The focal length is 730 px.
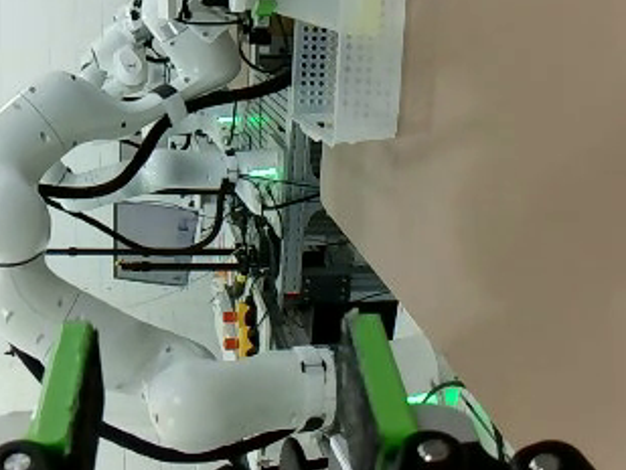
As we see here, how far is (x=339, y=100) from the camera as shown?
31.04 inches

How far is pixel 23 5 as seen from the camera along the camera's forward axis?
3629 mm

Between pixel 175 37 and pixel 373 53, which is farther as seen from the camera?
pixel 175 37

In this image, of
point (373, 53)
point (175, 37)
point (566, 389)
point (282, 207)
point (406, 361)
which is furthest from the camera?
point (282, 207)

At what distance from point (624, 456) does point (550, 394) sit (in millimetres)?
95

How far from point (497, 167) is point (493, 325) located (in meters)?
0.13

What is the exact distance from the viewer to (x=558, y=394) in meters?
0.49

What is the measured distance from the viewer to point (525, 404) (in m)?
0.54

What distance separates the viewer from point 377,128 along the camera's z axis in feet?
2.61

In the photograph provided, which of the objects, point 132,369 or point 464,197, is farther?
point 132,369

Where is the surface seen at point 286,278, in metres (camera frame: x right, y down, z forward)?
(-0.072, 0.123, 2.066)

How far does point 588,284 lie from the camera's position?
0.46 meters

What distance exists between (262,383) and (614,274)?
0.57 meters

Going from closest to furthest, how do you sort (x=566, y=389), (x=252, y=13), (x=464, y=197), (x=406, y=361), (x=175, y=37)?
1. (x=566, y=389)
2. (x=464, y=197)
3. (x=252, y=13)
4. (x=175, y=37)
5. (x=406, y=361)

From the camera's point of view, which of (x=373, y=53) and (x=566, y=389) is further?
(x=373, y=53)

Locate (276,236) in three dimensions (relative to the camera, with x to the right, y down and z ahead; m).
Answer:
(-0.101, 0.003, 2.066)

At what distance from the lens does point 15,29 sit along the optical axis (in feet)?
11.99

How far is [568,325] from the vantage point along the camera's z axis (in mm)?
486

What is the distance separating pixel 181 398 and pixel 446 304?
36.4cm

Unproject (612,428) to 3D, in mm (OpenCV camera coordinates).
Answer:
(191, 124, 430)

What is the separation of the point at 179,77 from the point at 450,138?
46.1 cm

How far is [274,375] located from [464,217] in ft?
1.29

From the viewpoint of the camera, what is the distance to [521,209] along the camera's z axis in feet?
1.79
